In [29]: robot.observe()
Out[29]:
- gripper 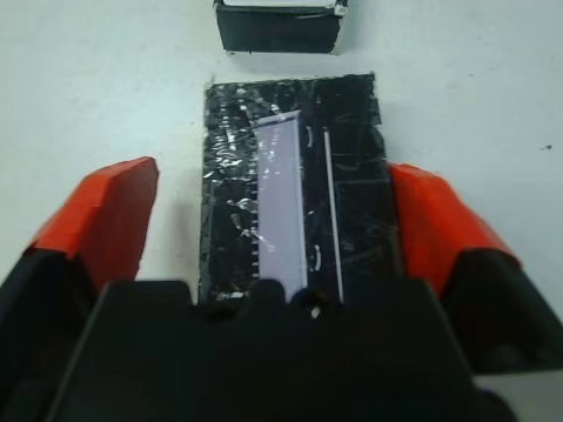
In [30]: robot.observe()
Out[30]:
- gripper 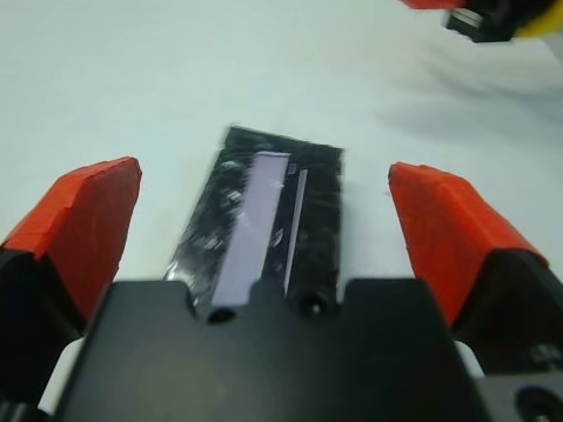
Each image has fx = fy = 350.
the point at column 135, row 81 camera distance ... 9.9 inches
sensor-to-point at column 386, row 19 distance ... 14.4 inches
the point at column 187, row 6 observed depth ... 13.9 inches
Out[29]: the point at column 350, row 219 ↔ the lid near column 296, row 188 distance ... 0.7 inches
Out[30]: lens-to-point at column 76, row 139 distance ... 8.0 inches
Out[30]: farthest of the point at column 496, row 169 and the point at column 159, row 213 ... the point at column 496, row 169
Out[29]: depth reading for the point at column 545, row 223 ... 5.1 inches
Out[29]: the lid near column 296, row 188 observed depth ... 4.2 inches
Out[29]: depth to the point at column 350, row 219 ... 4.0 inches
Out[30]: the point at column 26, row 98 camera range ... 9.0 inches
